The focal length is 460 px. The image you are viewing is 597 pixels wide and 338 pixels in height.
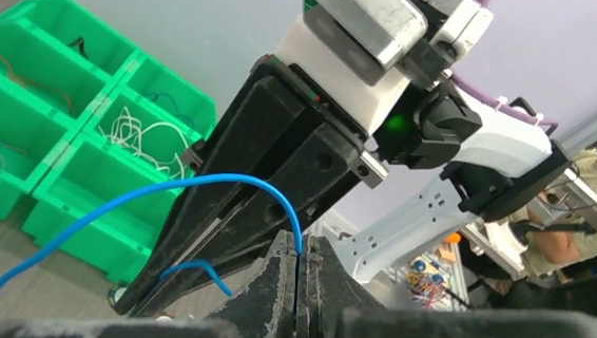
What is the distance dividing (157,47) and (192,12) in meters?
0.10

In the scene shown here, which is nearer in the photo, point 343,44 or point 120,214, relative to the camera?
point 343,44

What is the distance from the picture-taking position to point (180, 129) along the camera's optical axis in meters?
0.70

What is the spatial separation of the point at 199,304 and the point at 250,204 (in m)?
0.47

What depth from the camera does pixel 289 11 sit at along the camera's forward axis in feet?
2.56

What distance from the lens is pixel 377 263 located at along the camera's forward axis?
609 millimetres

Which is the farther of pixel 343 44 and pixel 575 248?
pixel 575 248

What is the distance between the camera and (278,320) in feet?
0.25

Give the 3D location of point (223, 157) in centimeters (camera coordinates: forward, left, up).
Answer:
(20.9, 3.4, 0.5)

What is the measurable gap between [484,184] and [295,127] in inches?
14.91

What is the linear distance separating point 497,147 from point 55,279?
492 millimetres

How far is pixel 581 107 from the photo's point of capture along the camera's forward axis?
0.78 m

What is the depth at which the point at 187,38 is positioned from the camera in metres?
0.83

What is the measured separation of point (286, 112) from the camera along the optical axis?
19.5 centimetres

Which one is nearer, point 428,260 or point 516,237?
point 428,260

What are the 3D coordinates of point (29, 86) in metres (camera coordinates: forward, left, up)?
(0.659, 0.383, 0.117)

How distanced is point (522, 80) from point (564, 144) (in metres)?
0.15

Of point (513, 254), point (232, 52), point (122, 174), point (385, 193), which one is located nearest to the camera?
point (122, 174)

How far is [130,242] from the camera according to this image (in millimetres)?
519

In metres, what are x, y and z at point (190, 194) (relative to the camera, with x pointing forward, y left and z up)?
(0.211, 0.050, -0.012)

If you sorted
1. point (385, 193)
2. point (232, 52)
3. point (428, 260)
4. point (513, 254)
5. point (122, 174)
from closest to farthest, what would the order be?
point (122, 174), point (232, 52), point (385, 193), point (428, 260), point (513, 254)

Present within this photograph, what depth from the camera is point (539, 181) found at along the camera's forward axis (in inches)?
18.96

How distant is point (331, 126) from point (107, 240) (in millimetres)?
407
